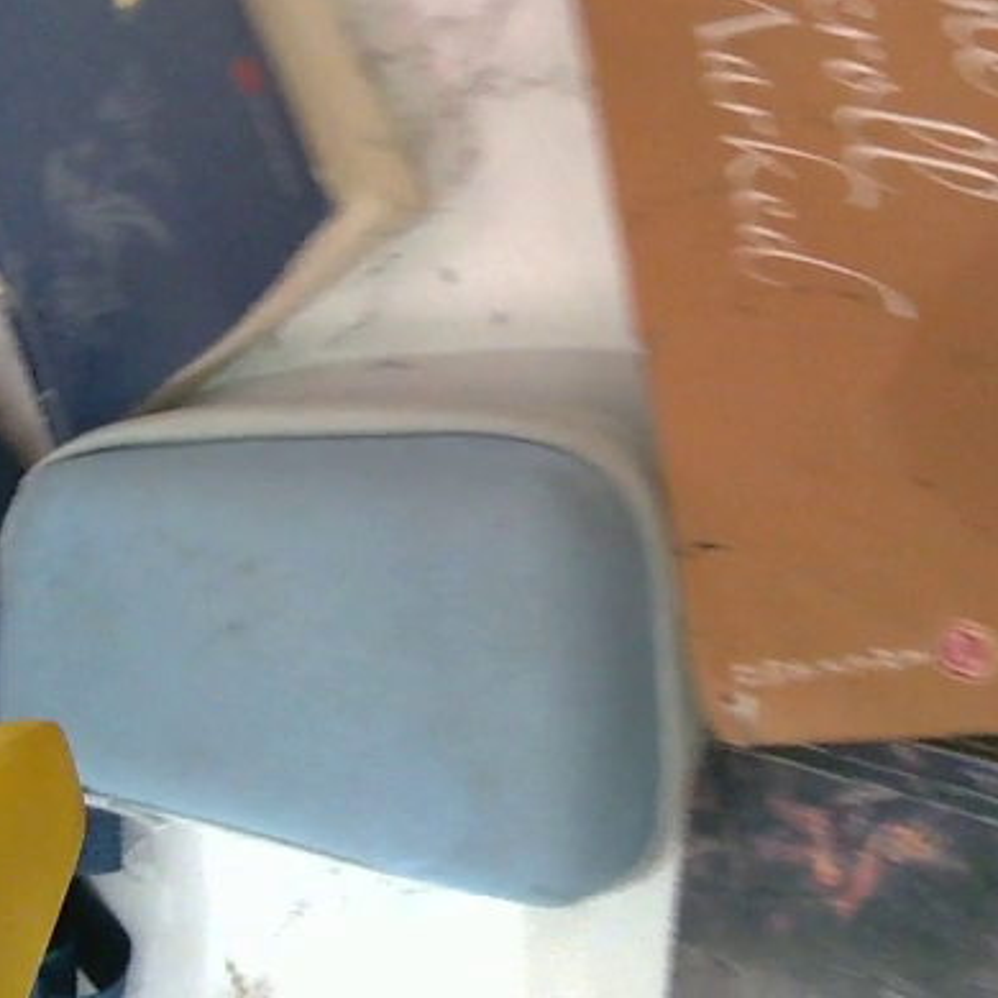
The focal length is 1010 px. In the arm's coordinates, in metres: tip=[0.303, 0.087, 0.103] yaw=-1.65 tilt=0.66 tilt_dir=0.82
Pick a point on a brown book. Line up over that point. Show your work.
Brown book: at (884, 282)
Where the gripper would land: (788, 620)
Offset right in the picture ≈ 0.013 m
Offset up in the picture ≈ 0.049 m
Picture right, in the arm's axes = (cos(yaw), sin(yaw)) = (cos(-1.65), sin(-1.65)) = (-0.079, -0.997)
Picture up, in the arm's axes = (-sin(yaw), cos(yaw)) = (0.997, -0.079)
Move = offset right × picture right + offset up × picture up = 0.013 × (-0.079, -0.997) + 0.049 × (0.997, -0.079) = (0.048, -0.017) m
Target = tip + move = (0.303, 0.087) + (0.048, -0.017) = (0.351, 0.070) m
Distance to move = √(0.048² + (-0.017)²) = 0.051 m
Lined up already (within 0.02 m)? 0.051 ≥ 0.02, so no
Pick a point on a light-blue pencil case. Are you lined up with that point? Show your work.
Light-blue pencil case: at (333, 643)
Where the gripper would land: (788, 620)
Offset right in the picture ≈ -0.074 m
Offset up in the picture ≈ -0.011 m
Picture right, in the arm's axes = (cos(yaw), sin(yaw)) = (cos(-1.65), sin(-1.65)) = (-0.079, -0.997)
Picture up, in the arm's axes = (-sin(yaw), cos(yaw)) = (0.997, -0.079)
Move = offset right × picture right + offset up × picture up = -0.074 × (-0.079, -0.997) + (-0.011) × (0.997, -0.079) = (-0.005, 0.075) m
Target = tip + move = (0.303, 0.087) + (-0.005, 0.075) = (0.298, 0.162) m
Distance to move = √((-0.005)² + 0.075²) = 0.075 m
Lined up (within 0.02 m)? 0.075 ≥ 0.02, so no
